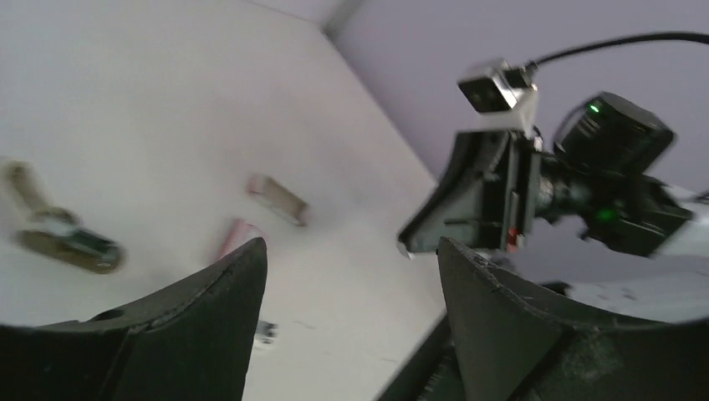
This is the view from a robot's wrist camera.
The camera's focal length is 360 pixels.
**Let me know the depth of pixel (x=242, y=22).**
64.3 cm

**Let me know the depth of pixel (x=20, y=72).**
32.2 cm

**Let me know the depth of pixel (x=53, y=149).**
30.4 cm

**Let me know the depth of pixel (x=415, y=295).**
52.0 cm

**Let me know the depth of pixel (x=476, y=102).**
31.6 cm

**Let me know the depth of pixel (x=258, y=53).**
61.1 cm

